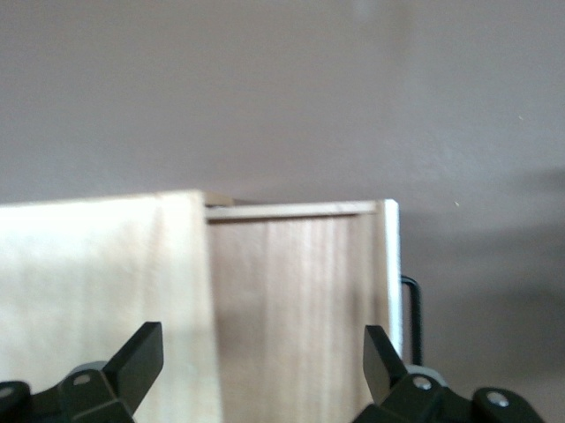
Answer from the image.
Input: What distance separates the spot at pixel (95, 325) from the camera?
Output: 26.3 centimeters
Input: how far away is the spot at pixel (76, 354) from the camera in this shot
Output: 26.3 centimeters
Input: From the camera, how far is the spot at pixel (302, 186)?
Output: 47.5 centimeters
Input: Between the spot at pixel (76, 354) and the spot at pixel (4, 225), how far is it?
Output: 11.4 centimeters
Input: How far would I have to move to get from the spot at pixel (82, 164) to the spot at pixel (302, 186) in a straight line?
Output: 30.6 centimeters
